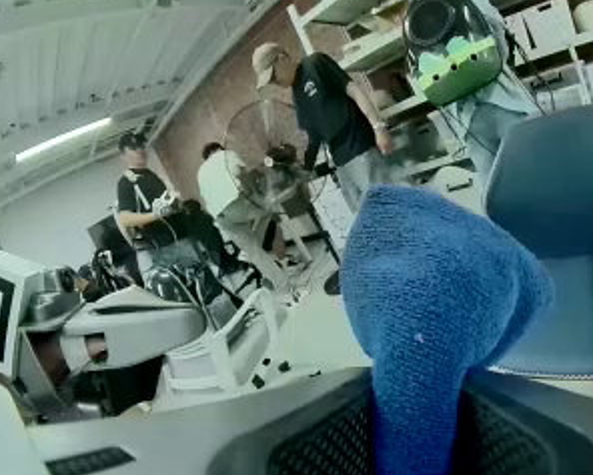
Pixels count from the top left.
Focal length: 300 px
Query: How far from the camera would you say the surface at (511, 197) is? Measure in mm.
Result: 623
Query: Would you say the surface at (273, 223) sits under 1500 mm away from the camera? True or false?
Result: False
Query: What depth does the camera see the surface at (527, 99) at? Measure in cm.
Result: 82.5
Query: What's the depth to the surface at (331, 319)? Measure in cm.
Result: 185.6
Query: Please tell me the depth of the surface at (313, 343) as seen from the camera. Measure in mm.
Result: 1740
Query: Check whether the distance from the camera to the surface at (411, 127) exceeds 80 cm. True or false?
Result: True
